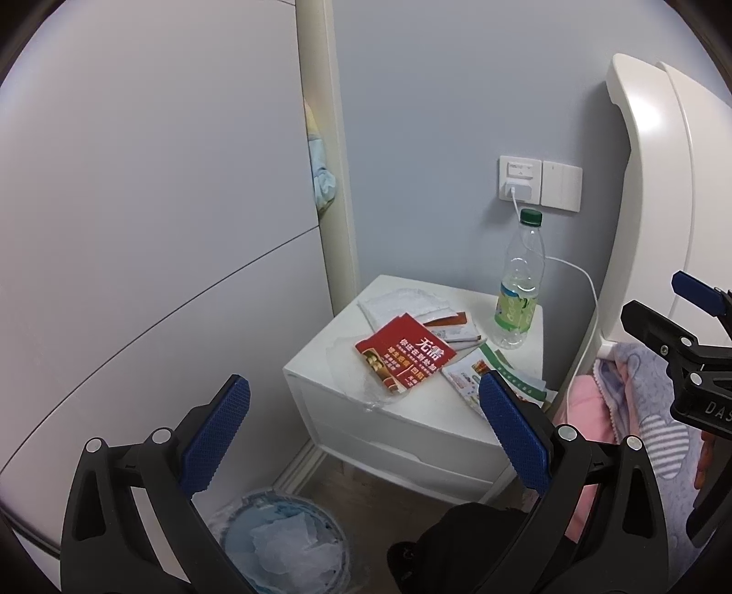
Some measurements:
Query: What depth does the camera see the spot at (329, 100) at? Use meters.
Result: about 0.513 m
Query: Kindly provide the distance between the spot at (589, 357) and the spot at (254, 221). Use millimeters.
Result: about 661 mm
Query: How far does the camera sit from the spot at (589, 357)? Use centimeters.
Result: about 38.1 cm
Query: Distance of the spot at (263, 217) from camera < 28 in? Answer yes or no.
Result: yes
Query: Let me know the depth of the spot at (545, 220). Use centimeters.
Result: about 45.4 cm
